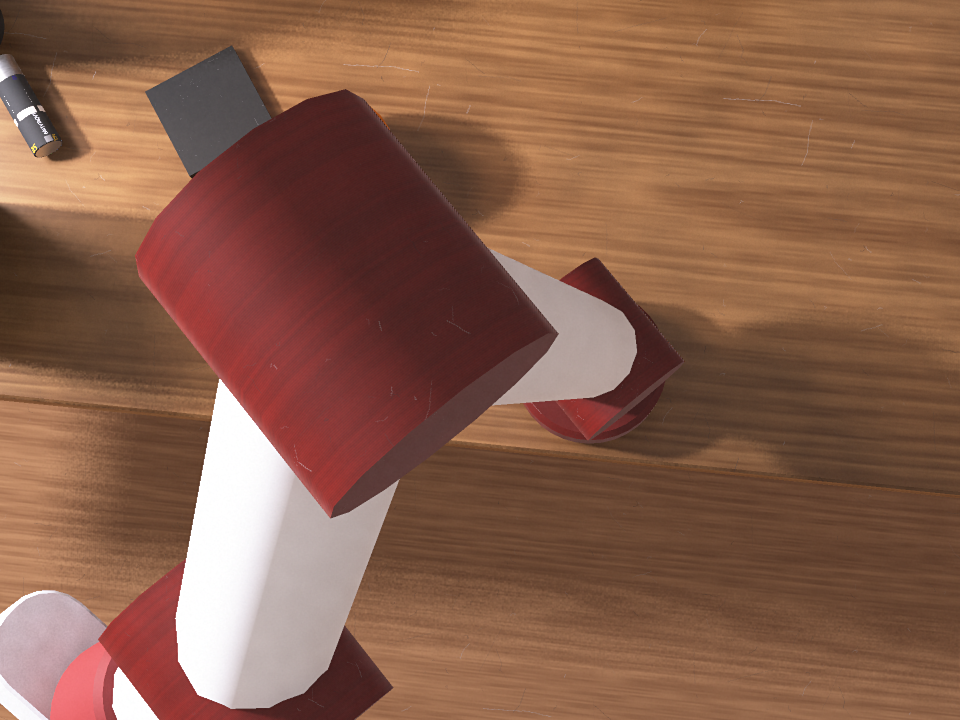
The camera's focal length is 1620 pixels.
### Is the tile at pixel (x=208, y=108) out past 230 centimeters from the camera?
No.

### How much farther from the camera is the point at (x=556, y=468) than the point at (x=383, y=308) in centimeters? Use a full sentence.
The camera's distance to the point at (x=556, y=468) is greater than its distance to the point at (x=383, y=308) by 148.5 centimeters.

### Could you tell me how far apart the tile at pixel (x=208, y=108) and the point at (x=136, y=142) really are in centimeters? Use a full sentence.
distance from the tile at pixel (x=208, y=108) to the point at (x=136, y=142) is roughly 5.5 centimeters

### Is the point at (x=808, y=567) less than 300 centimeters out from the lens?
Yes.

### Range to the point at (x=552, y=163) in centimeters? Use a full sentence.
Looking through the camera, the point at (x=552, y=163) is about 107.6 centimeters away.

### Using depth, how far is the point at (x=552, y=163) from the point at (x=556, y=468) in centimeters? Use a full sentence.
The estimated distance from the point at (x=556, y=468) to the point at (x=552, y=163) is 82.8 centimeters.

